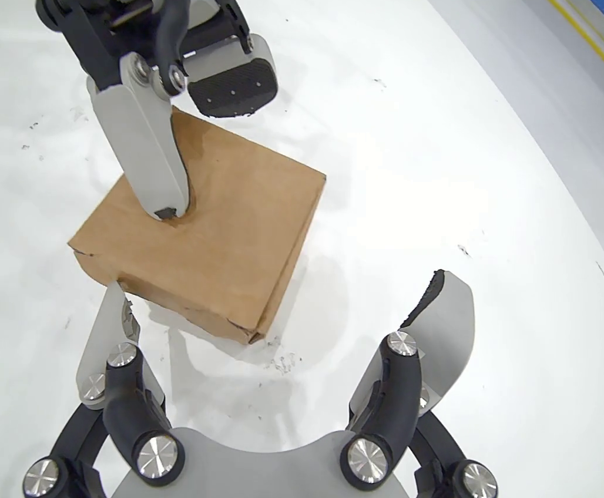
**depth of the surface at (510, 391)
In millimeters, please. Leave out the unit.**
207

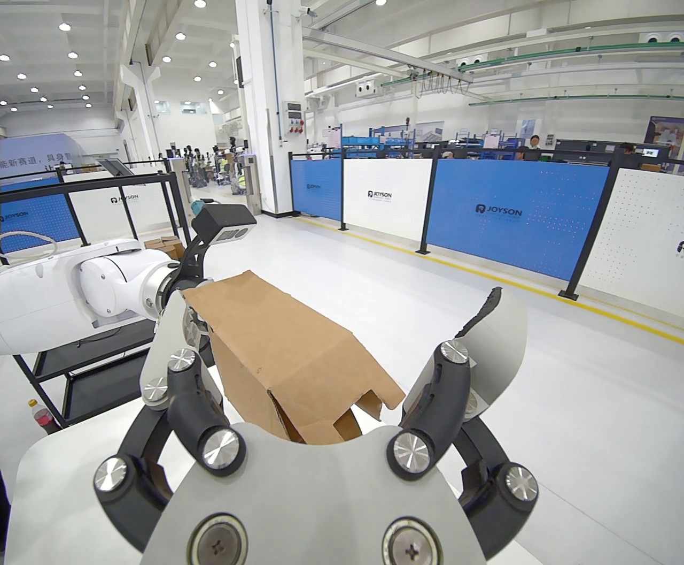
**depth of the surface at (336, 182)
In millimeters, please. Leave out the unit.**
3835

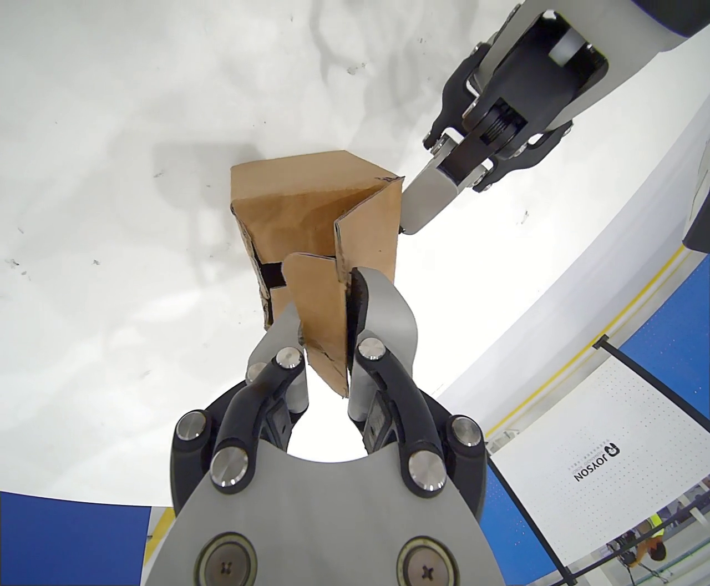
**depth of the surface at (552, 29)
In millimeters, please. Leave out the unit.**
64

